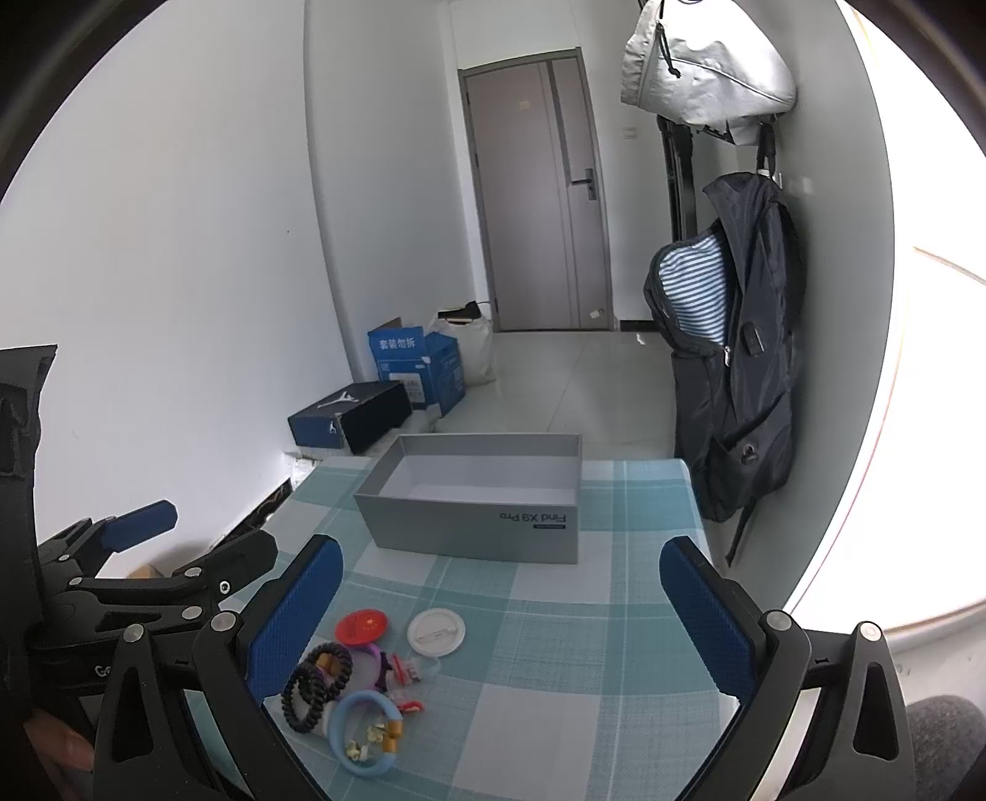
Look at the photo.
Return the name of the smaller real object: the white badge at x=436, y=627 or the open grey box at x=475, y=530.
the white badge
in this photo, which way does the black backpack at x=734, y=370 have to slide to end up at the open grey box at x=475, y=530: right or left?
left
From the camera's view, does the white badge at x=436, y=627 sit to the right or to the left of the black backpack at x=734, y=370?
left
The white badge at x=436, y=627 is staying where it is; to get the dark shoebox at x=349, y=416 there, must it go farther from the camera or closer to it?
closer
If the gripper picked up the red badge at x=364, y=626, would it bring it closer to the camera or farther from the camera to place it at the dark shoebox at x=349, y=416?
farther
